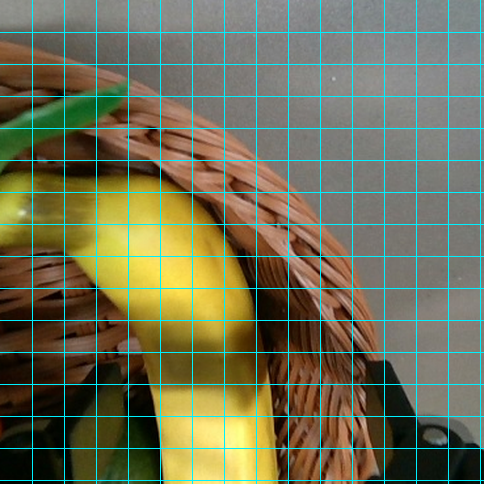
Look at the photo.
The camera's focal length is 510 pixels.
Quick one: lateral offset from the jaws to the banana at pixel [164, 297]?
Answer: 0.020 meters to the left
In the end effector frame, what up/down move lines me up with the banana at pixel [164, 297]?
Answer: 0.034 meters up
